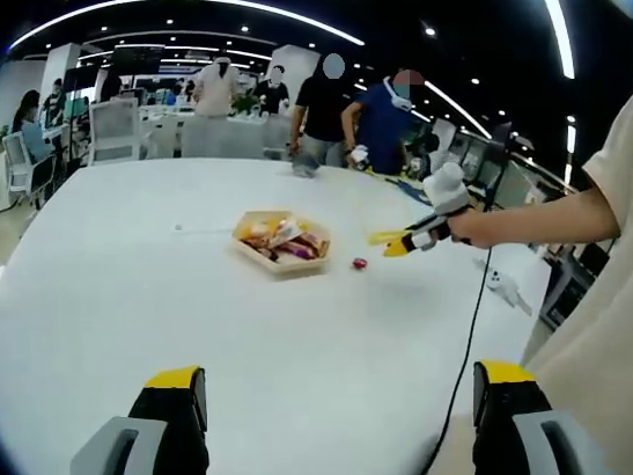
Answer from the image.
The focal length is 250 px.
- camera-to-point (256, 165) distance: 99.3 cm
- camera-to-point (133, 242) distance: 38.6 cm
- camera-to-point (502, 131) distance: 156.7 cm
